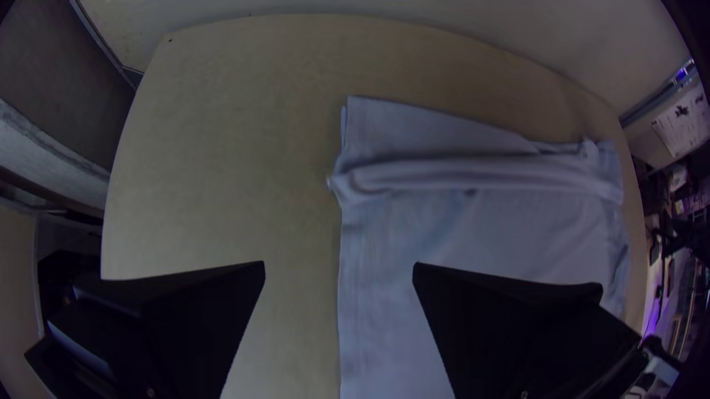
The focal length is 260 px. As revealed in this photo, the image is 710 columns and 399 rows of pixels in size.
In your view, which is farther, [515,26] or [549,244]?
[515,26]

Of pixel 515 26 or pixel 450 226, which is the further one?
pixel 515 26

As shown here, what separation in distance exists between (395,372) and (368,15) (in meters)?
0.504

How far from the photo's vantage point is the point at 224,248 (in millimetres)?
233

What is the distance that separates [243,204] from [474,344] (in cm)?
23.2

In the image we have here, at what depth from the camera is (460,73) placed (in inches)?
12.66

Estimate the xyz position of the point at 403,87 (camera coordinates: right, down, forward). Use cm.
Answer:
(8.2, -14.7, 29.7)

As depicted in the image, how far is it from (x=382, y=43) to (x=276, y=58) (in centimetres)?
15.5

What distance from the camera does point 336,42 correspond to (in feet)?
1.017

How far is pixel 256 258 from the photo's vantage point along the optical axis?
233 mm

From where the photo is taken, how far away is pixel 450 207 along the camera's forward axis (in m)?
0.255

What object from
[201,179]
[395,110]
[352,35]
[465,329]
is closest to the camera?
[465,329]

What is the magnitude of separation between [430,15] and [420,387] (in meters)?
0.540

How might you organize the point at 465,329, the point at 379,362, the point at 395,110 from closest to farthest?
the point at 465,329, the point at 379,362, the point at 395,110

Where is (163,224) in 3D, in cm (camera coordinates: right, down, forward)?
(-19.1, 2.4, 23.1)

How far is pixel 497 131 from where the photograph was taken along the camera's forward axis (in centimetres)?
27.4

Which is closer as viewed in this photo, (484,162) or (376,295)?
(376,295)

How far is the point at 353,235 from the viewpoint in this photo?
0.801 ft

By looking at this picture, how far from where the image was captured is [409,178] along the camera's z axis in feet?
0.833

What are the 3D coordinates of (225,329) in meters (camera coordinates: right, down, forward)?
(-0.037, 0.042, 0.070)

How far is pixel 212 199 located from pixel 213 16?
328 mm

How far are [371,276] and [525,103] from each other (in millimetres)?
403

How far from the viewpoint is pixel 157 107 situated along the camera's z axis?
265mm
